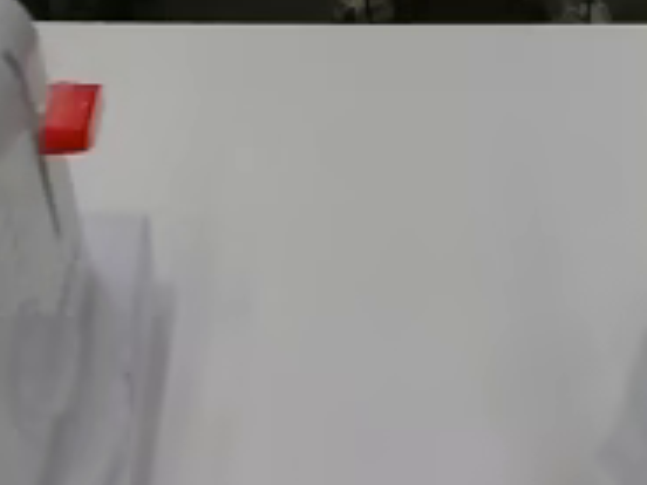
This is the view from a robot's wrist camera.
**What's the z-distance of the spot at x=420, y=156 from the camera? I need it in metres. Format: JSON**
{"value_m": 0.68}

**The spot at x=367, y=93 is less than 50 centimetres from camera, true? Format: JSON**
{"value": false}

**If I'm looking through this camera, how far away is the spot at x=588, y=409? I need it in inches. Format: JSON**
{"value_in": 22}

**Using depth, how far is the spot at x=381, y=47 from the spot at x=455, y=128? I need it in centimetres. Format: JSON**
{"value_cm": 10}

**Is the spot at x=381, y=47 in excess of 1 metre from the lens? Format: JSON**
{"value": false}

